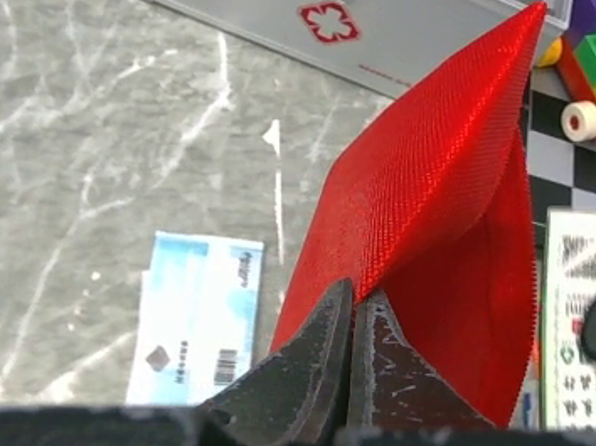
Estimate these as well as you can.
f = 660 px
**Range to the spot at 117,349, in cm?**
From the viewpoint of this photo, the spot at 117,349 is 35.7 cm away.

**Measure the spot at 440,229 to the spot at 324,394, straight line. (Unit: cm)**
The direct distance between the spot at 440,229 and the spot at 324,394 works out to 7.5 cm.

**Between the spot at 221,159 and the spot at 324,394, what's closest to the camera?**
The nearer to the camera, of the spot at 221,159 and the spot at 324,394, is the spot at 324,394.

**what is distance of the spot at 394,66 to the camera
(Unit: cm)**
The z-distance from the camera to the spot at 394,66 is 42.3 cm.

